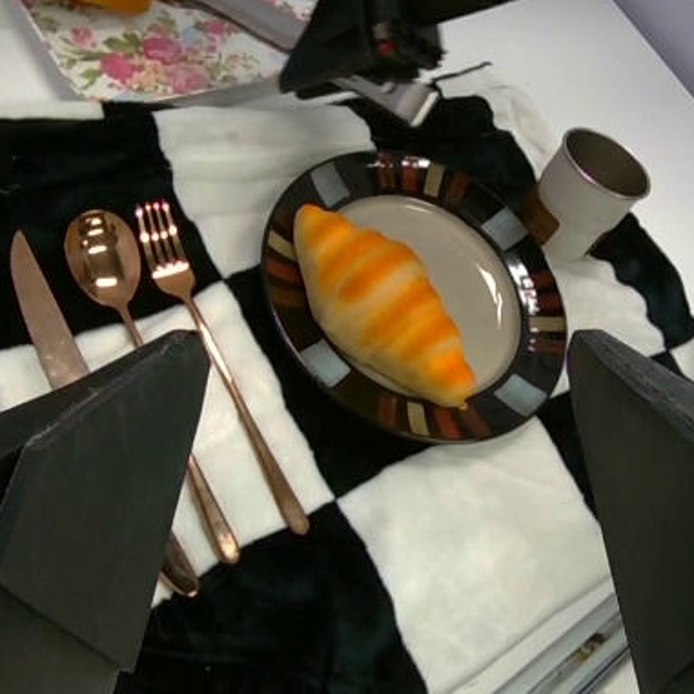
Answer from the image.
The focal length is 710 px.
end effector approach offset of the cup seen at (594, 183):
288 mm
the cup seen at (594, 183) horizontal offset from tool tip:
139 mm right
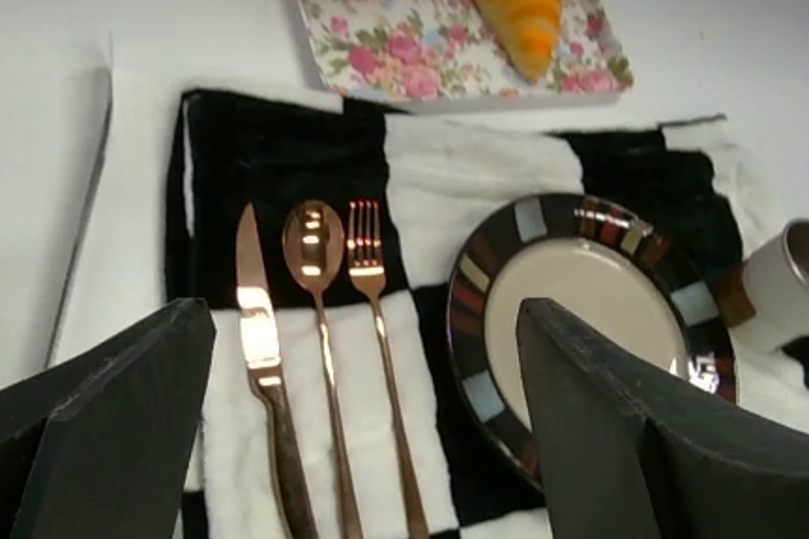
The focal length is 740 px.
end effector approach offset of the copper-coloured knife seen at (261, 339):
138 mm
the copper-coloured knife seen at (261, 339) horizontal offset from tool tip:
68 mm left
